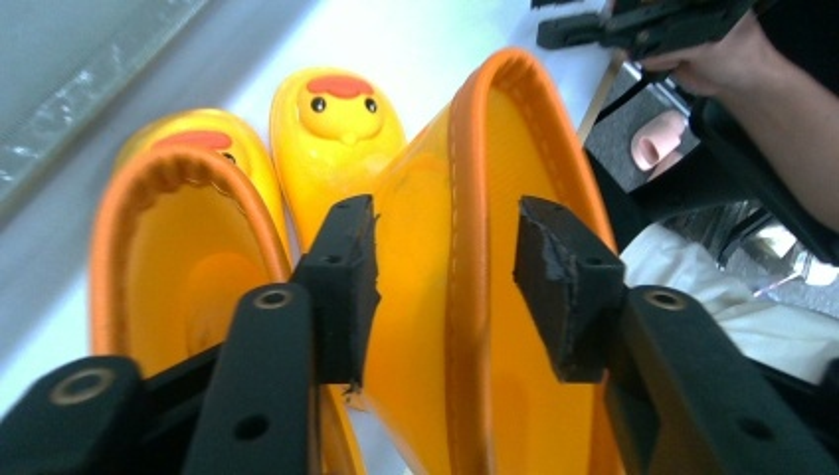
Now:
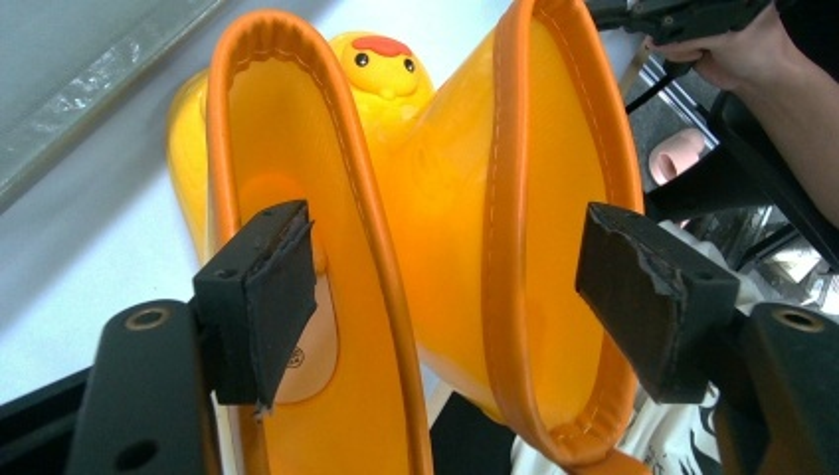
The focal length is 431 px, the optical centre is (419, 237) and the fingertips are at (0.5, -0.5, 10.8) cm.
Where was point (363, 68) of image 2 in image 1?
[320, 113]
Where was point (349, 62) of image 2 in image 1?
[305, 107]
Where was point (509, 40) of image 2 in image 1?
[464, 115]
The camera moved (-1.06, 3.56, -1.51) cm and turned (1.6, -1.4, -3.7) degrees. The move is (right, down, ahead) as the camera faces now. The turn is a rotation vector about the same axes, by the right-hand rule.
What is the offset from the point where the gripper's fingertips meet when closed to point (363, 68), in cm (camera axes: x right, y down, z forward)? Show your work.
Match in image 1: (320, 113)
Lens distortion: small
Corrected for the turn = (320, 113) rotated by (-1.6, 1.4, 3.7) degrees = (339, 121)
Parallax in y = 121 − 68 = 53 px
Pixels from centre = 121 − 237 = -116 px
Depth = (focal length × move down − pixels from centre × move ahead) ÷ parallax = (431 × 3.56 − (-116) × (-1.51)) ÷ 53 = (1534.36 − 175.16) ÷ 53 = 1359.2 ÷ 53 = 25.6 cm
Right of the camera = (x − centre x) × depth ÷ focal length = (363 − 419) × 25.6 ÷ 431 = -3.3 cm
Down from the camera = (y − centre y) × depth ÷ focal length = (68 − 237) × 25.6 ÷ 431 = -10.0 cm
From the fingertips = (right, down, depth) − fingertips = (-3.3, -10.0, 25.6) − (0.5, -0.5, 10.8) = (-3.8, -9.5, 14.8) cm
Would closing now pinch that exact spot? no
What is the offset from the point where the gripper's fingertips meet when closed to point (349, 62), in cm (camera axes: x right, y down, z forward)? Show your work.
Match in image 1: (305, 107)
Lens distortion: small
Corrected for the turn = (305, 107) rotated by (-1.6, 1.4, 3.7) degrees = (325, 114)
Parallax in y = 114 − 62 = 52 px
Pixels from centre = 114 − 237 = -123 px
Depth = (focal length × move down − pixels from centre × move ahead) ÷ parallax = (431 × 3.56 − (-123) × (-1.51)) ÷ 52 = (1534.36 − 185.73) ÷ 52 = 1348.63 ÷ 52 = 25.9 cm
Right of the camera = (x − centre x) × depth ÷ focal length = (349 − 419) × 25.9 ÷ 431 = -4.2 cm
Down from the camera = (y − centre y) × depth ÷ focal length = (62 − 237) × 25.9 ÷ 431 = -10.5 cm
From the fingertips = (right, down, depth) − fingertips = (-4.2, -10.5, 25.9) − (0.5, -0.5, 10.8) = (-4.7, -10.0, 15.1) cm
Would closing now pinch that exact spot? no
